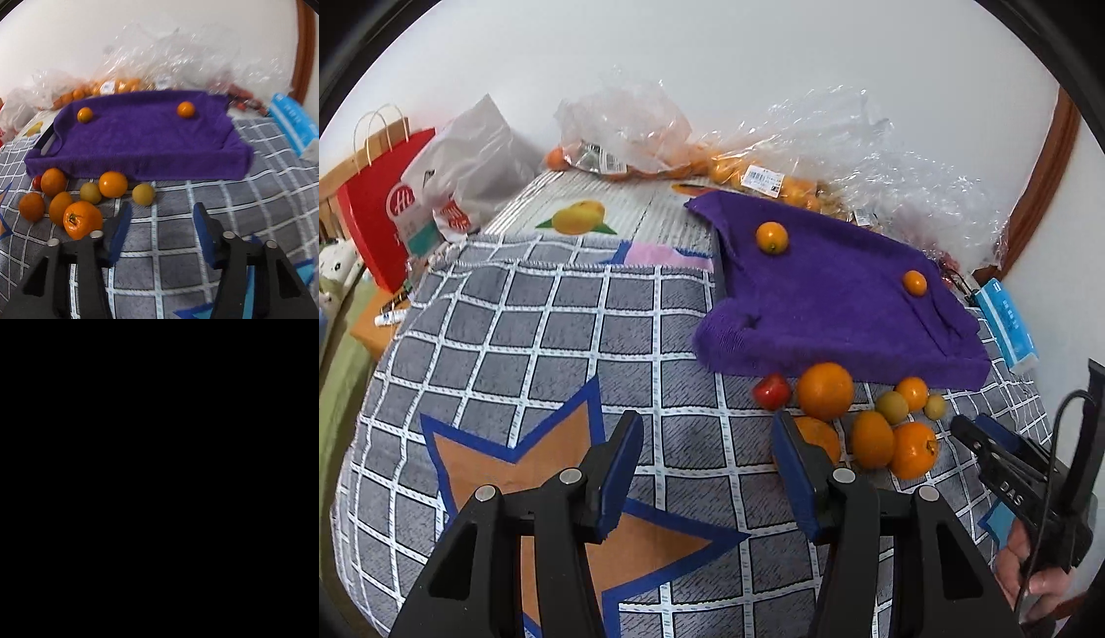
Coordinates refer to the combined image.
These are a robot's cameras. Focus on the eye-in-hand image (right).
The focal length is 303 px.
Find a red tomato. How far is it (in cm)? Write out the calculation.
Position in the image: (771, 391)
Edge pixels: (757, 407), (785, 381)
Size in pixels = √((785 - 757)² + (407 - 381)²) = 38 px
Real size ≈ 2.4 cm
Depth = focal length · real size / size in pixels = 303 · 2.4 / 38 = 19.1 cm
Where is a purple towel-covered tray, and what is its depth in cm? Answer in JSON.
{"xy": [835, 299], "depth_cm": 28.0}
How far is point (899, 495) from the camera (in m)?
0.068
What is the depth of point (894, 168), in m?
0.336
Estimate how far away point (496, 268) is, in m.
0.206
